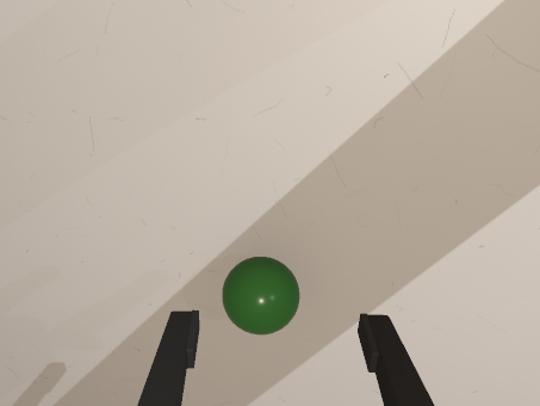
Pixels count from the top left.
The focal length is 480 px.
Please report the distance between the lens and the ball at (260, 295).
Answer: Approx. 24.1 cm.
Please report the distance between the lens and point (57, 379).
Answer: Approx. 34.6 cm.
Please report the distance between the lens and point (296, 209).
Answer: Approx. 26.3 cm.
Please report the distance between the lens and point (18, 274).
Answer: Approx. 31.5 cm.
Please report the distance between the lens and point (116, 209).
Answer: Approx. 28.3 cm.
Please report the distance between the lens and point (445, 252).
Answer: Approx. 25.7 cm.
